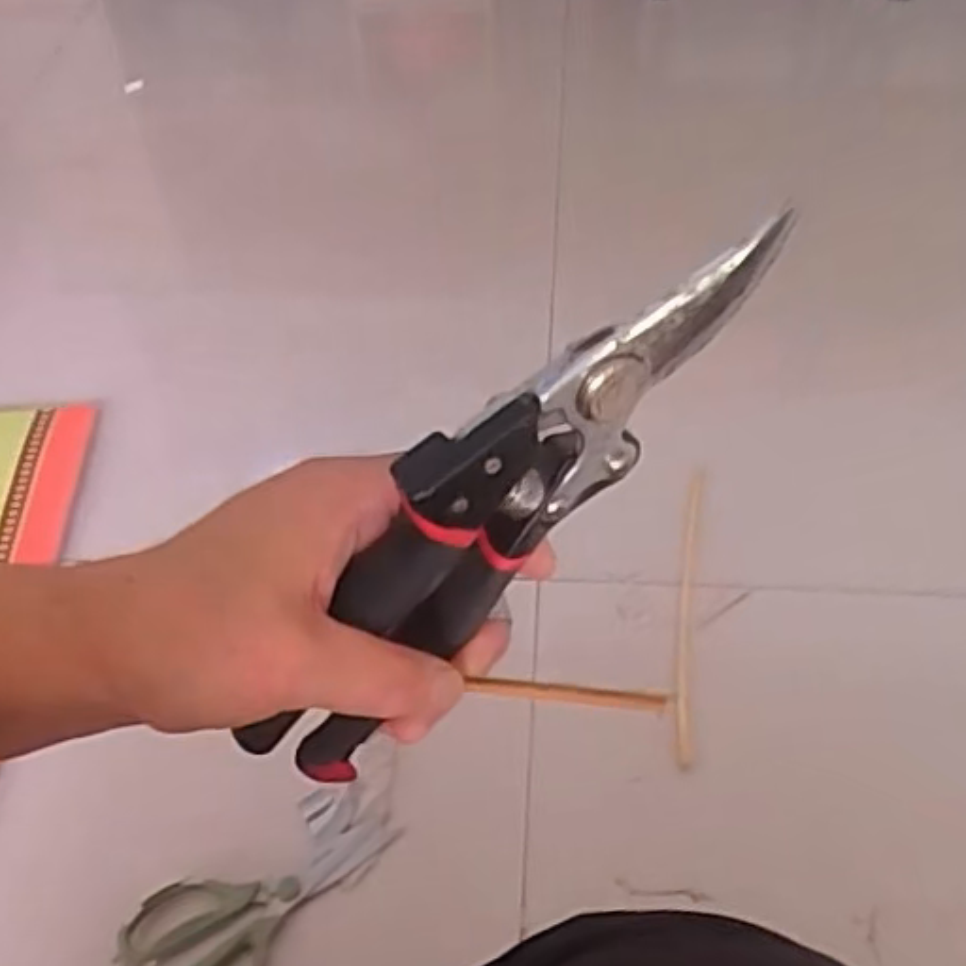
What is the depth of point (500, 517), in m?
0.27
